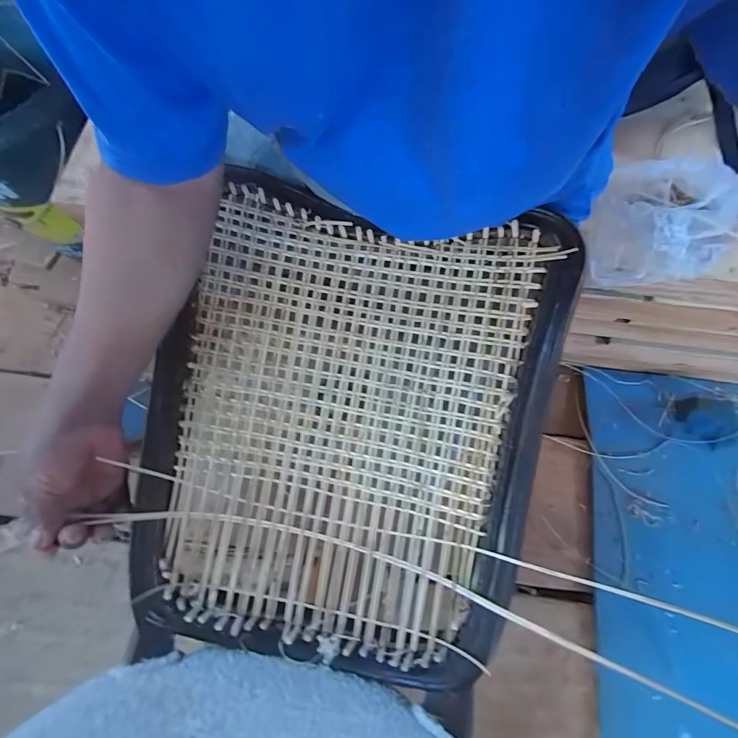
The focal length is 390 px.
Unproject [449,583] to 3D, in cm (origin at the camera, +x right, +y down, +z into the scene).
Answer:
(7.6, 20.1, 35.7)

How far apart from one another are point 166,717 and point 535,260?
492 millimetres

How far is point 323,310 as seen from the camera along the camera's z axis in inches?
15.81

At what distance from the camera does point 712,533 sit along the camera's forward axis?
2.069 ft

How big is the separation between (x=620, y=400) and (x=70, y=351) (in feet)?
2.720

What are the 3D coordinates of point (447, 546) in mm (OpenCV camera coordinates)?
(75, 168, 362)

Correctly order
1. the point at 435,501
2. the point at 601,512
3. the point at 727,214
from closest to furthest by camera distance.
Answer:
the point at 435,501 → the point at 727,214 → the point at 601,512

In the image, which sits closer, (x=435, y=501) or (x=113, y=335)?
(x=113, y=335)

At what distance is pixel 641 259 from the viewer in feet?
1.505

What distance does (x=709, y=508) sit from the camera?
64.5 cm

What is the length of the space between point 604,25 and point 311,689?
50.0 centimetres

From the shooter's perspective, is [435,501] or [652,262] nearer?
[435,501]

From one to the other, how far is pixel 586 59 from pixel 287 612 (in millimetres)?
482

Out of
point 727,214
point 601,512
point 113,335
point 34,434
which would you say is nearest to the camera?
point 113,335

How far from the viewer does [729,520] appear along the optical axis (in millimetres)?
636

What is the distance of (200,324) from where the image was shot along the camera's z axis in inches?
15.51

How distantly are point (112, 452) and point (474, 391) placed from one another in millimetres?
335

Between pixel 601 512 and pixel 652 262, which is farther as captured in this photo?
pixel 601 512

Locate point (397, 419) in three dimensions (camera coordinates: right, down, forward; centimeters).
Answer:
(3.0, 5.1, 38.6)

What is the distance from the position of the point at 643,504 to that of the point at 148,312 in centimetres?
77.6

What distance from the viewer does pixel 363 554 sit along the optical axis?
38.2cm

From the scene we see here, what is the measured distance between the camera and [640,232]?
0.446 metres

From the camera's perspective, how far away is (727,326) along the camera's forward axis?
22.71 inches
